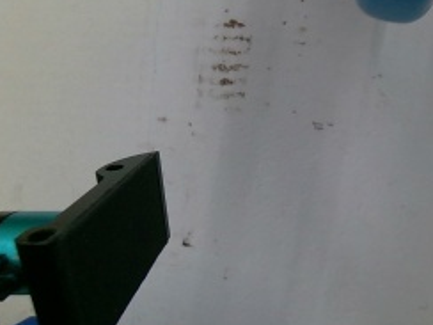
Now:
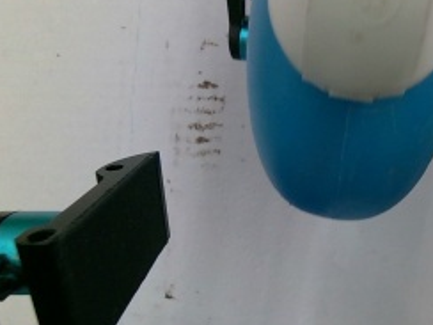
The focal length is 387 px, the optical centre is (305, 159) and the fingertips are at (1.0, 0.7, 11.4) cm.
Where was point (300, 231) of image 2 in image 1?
[326, 181]
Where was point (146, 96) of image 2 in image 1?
[170, 35]
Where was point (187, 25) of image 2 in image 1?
out of view
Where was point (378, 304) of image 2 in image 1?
[406, 263]
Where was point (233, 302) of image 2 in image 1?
[252, 253]
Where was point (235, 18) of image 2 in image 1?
out of view
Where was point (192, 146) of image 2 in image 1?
[216, 88]
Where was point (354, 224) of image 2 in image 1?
[382, 175]
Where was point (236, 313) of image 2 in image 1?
[255, 264]
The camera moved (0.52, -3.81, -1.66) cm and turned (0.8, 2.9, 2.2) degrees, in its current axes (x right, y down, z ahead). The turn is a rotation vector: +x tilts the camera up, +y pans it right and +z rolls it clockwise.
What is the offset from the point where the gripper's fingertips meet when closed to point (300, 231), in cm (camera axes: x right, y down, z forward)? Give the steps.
Match in image 1: (326, 181)
Lens distortion: small
With the camera's turn undone = (326, 181) rotated by (-0.8, -2.9, -2.2) degrees = (307, 186)
Disparity in y = 186 - 231 = -45 px
Pixels from centre = 186 - 159 = 27 px
Depth = (focal length × move down - pixels from centre × move ahead) / disparity = (387 × (-3.81) - 27 × (-1.66)) / (-45) = (-1474.47 - (-44.82)) / (-45) = -1429.65 / (-45) = 31.8 cm
Right of the camera = (x - centre x) × depth / focal length = (300 - 305) × 31.8 / 387 = -0.4 cm
Down from the camera = (y - centre y) × depth / focal length = (231 - 159) × 31.8 / 387 = 5.9 cm
Offset = (right, down, depth) - fingertips = (-0.4, 5.9, 31.8) - (1.0, 0.7, 11.4) = (-1.4, 5.2, 20.4) cm
Would the fingertips close on that exact spot? no
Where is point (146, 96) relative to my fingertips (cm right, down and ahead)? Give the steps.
Match in image 1: (170, 35)
Lens distortion: small
With the camera's turn undone = (170, 35) rotated by (-0.8, -2.9, -2.2) degrees = (144, 44)
Disparity in y = 44 - 96 = -52 px
Pixels from centre = 44 - 159 = -115 px
Depth = (focal length × move down - pixels from centre × move ahead) / disparity = (387 × (-3.81) - (-115) × (-1.66)) / (-52) = (-1474.47 - 190.9) / (-52) = -1665.37 / (-52) = 32.0 cm
Right of the camera = (x - centre x) × depth / focal length = (146 - 305) × 32.0 / 387 = -13.1 cm
Down from the camera = (y - centre y) × depth / focal length = (96 - 159) × 32.0 / 387 = -5.2 cm
Offset = (right, down, depth) - fingertips = (-13.1, -5.2, 32.0) - (1.0, 0.7, 11.4) = (-14.1, -5.9, 20.6) cm
Would the fingertips close on that exact spot? no
